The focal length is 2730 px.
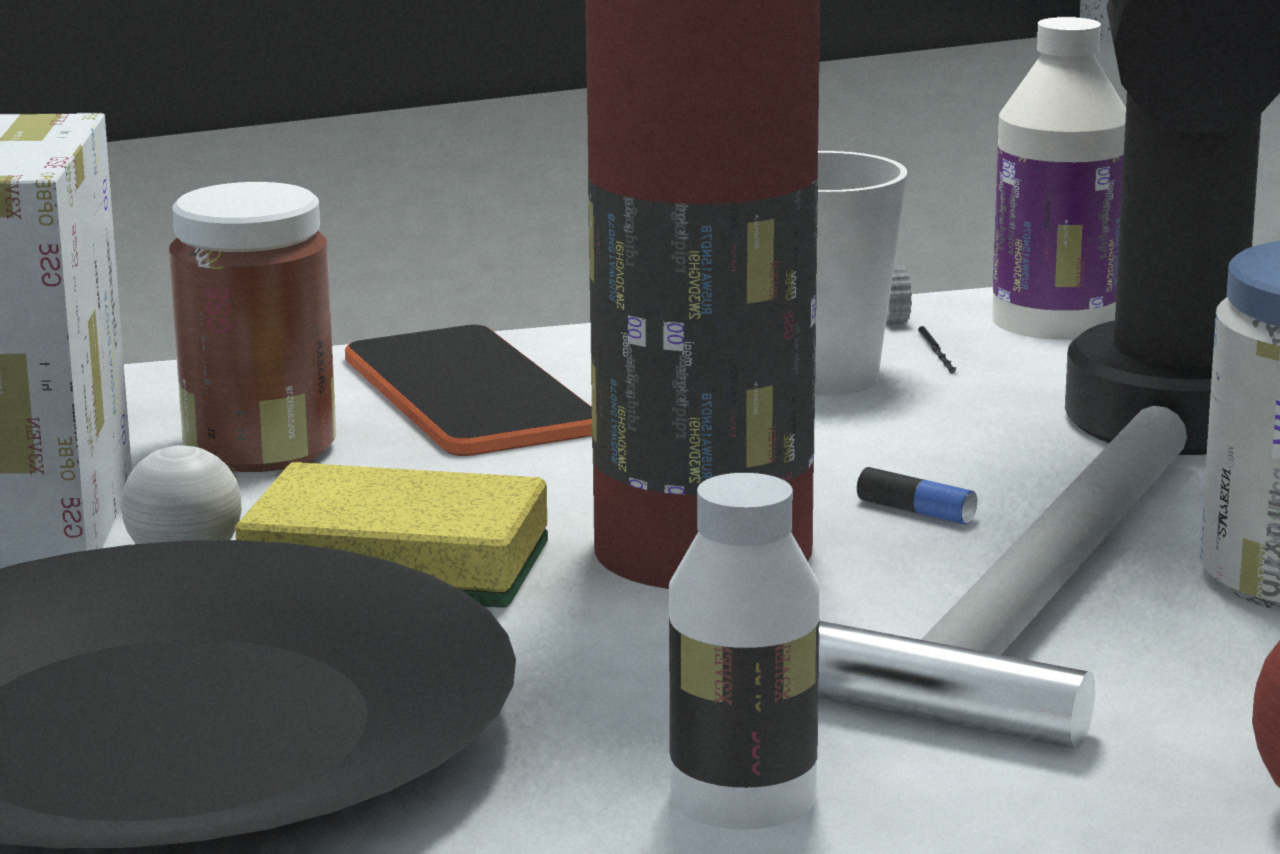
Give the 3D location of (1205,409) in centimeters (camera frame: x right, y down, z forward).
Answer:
(24.5, -0.8, 118.2)

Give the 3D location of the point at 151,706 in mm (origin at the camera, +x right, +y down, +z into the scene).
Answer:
(-171, 98, 956)

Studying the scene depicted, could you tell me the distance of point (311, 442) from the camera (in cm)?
118.6

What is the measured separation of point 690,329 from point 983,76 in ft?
13.829

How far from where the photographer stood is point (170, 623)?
3.334 feet

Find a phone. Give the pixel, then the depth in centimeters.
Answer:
(471,389), 126.0 centimeters

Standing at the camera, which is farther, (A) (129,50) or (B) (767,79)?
(A) (129,50)

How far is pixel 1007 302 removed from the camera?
135.7cm

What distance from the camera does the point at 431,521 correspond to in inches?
41.48

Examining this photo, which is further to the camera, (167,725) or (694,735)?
(167,725)

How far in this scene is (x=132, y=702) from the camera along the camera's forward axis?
0.959m

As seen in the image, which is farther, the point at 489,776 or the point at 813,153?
the point at 813,153

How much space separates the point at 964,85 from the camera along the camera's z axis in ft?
16.644

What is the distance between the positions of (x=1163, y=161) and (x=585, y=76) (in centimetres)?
395.0

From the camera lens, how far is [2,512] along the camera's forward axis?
1.063 m

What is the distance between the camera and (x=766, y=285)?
3.354ft

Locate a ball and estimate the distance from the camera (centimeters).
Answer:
(180, 497), 106.0 centimeters

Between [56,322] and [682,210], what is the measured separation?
243 mm

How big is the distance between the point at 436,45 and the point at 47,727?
4.065 m
